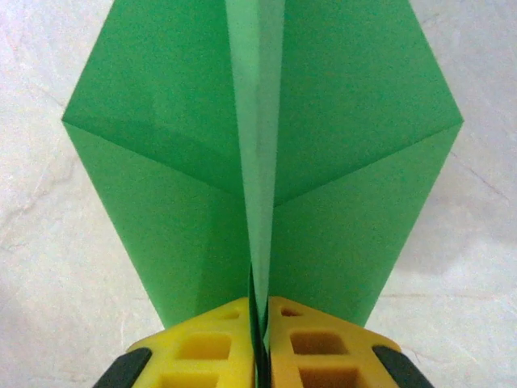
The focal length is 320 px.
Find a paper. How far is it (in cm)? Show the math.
Position in the image: (321, 178)
Edges: (116, 230), (439, 69)
Size in the image = √((439 − 116)² + (230 − 69)²) = 361 px
Real size ≈ 9.3 cm
Distance from the camera = focal length × real size / size in the image = 320 × 9.3 / 361 = 8.2 cm
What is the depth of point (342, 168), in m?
0.079
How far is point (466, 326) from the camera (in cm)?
10.7
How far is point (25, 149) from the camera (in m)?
0.123
